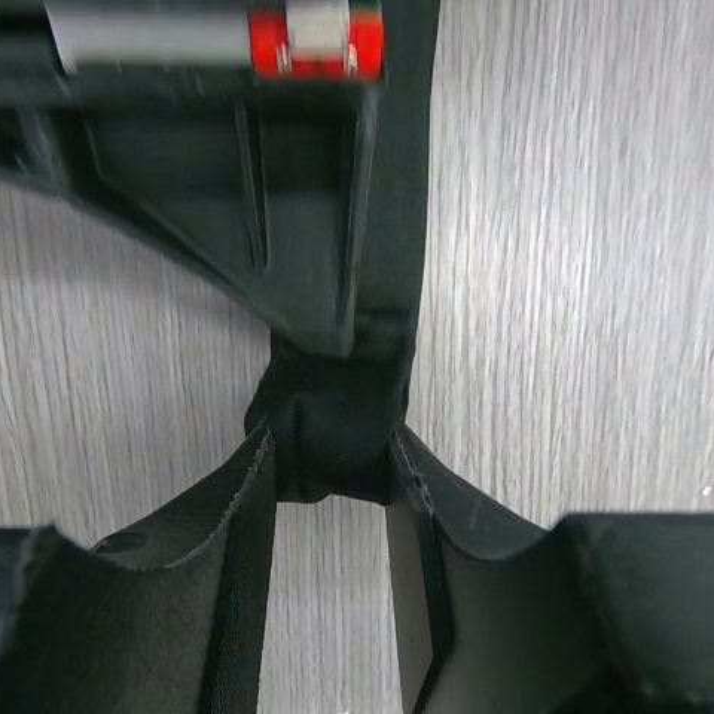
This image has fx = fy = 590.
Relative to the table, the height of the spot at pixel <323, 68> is eight centimetres.
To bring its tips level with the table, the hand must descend three centimetres.
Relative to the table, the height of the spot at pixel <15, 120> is six centimetres.
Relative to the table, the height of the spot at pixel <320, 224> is four centimetres.
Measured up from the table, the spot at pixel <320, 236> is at four centimetres.
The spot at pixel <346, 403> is four centimetres above the table.
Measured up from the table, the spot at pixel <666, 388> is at zero centimetres.
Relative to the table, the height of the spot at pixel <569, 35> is zero centimetres.
